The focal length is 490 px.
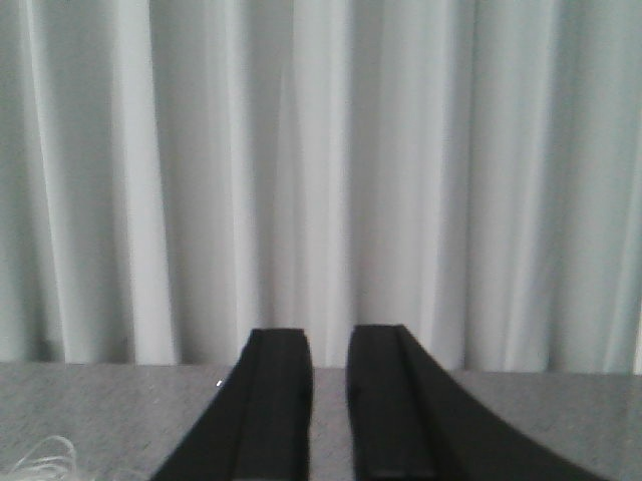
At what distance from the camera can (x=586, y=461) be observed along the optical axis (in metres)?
0.536

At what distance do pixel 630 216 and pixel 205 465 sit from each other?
752 mm

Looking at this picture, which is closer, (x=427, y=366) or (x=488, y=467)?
(x=488, y=467)

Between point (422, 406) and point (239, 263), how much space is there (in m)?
0.650

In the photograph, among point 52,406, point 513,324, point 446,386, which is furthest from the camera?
point 513,324

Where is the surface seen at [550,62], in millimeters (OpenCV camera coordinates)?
(295, -211, 633)

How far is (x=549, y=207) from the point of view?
678 millimetres

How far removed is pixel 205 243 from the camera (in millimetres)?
736

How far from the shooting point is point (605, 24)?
637 mm

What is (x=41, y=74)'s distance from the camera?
0.646 meters

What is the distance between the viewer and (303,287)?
0.750 m

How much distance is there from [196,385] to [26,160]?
40.0cm

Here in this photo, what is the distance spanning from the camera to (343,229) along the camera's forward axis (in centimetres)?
69.7

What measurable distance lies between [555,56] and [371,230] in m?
0.328

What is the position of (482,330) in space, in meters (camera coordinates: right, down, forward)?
(0.244, 0.151, 0.739)

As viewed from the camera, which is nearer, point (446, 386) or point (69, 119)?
point (446, 386)

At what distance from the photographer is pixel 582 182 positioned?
0.683 m

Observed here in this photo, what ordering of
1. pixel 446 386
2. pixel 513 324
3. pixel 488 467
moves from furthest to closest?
pixel 513 324, pixel 446 386, pixel 488 467

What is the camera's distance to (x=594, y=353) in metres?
0.735

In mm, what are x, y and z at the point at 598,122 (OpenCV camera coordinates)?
(374, -142, 665)

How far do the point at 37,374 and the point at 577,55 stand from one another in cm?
86.4

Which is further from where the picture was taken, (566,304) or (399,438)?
(566,304)

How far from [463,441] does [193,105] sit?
675mm
